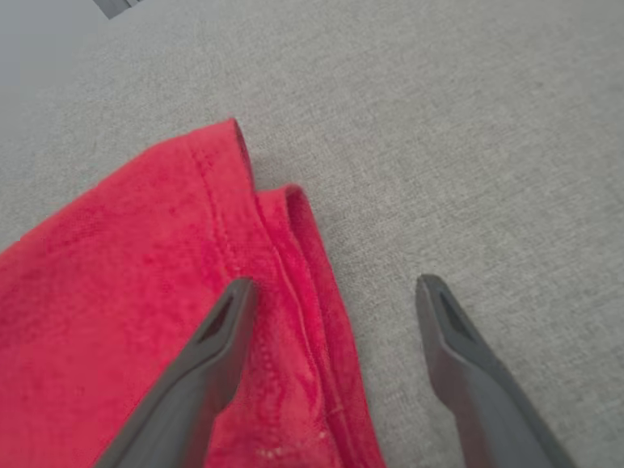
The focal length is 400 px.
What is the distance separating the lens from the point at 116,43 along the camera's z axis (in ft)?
0.888

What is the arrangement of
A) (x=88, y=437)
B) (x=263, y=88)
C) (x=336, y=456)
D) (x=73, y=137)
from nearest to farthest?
(x=336, y=456) < (x=88, y=437) < (x=263, y=88) < (x=73, y=137)

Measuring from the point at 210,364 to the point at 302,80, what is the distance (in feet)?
0.426

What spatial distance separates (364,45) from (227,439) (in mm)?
156

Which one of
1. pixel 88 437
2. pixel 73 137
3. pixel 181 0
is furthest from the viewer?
pixel 181 0

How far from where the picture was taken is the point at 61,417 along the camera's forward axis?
4.65 inches

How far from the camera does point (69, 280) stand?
131mm

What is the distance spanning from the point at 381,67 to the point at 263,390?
5.02 inches

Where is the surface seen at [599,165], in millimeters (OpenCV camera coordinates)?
(83, -20, 111)

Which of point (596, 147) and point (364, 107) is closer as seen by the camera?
point (596, 147)

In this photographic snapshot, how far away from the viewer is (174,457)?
0.061 m

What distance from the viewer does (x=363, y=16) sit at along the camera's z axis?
7.19 inches

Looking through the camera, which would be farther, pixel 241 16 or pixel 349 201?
pixel 241 16

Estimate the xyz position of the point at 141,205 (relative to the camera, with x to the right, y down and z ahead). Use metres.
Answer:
(-0.056, -0.009, 0.133)

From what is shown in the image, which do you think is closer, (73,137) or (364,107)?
(364,107)

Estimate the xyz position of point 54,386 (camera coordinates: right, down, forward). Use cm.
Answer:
(-7.9, 4.7, 12.3)

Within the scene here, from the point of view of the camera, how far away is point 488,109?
0.133 meters

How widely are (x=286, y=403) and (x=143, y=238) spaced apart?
0.070 metres

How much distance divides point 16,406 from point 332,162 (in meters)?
0.128

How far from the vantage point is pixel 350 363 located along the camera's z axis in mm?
103

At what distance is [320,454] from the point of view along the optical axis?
0.091m

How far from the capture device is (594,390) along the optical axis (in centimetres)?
8.4

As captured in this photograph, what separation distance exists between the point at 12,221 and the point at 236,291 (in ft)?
0.489
